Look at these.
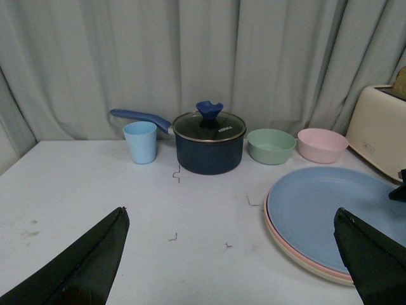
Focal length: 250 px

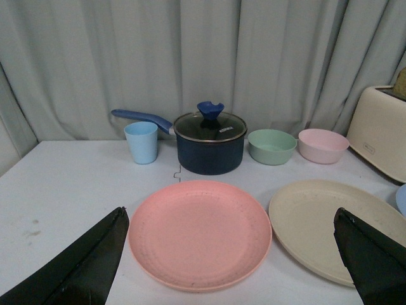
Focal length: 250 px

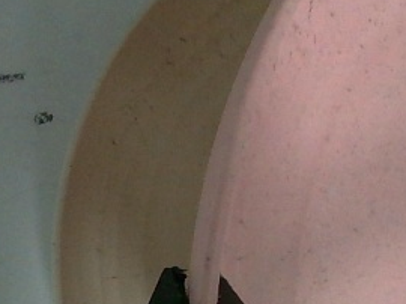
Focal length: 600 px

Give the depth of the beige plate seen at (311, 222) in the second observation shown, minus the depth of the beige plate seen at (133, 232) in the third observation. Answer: 25.9 cm
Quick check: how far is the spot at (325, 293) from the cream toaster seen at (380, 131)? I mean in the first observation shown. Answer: roughly 40.7 cm
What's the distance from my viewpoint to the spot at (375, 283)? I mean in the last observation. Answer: roughly 14.0 cm
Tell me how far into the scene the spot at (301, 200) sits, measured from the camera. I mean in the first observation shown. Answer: roughly 47.0 cm
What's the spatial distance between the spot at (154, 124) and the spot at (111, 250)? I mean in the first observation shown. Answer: roughly 53.4 cm
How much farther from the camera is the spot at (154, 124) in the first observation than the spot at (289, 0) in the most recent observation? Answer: 50.0 cm
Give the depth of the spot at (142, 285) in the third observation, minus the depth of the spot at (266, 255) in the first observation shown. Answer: -20.8 cm
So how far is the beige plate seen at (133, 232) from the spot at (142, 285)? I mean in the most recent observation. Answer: roughly 1.6 cm
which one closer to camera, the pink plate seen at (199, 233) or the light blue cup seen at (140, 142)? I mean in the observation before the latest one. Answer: the pink plate
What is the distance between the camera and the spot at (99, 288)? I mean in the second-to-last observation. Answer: roughly 8.1 cm
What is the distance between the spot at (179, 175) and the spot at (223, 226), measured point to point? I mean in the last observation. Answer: roughly 9.3 cm
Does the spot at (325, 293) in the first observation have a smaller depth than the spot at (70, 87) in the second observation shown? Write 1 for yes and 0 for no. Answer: 1
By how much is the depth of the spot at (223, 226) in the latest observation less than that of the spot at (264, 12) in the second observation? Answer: 42.6 cm
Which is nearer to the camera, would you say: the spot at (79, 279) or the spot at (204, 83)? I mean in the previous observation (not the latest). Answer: the spot at (79, 279)
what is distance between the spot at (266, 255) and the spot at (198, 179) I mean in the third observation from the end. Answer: roughly 22.2 cm
